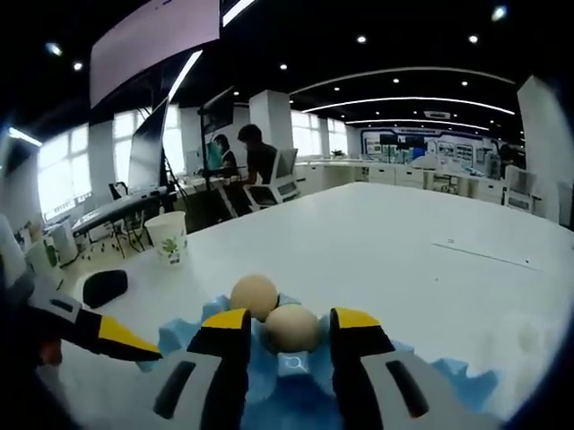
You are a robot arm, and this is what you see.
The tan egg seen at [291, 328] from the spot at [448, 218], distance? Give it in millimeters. 501 mm
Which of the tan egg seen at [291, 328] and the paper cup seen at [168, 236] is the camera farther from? The paper cup
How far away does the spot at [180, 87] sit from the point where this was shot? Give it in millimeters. 2726 mm
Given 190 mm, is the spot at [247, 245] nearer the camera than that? No
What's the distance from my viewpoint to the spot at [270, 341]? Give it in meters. 0.104 m
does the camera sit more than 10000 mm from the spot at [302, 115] No
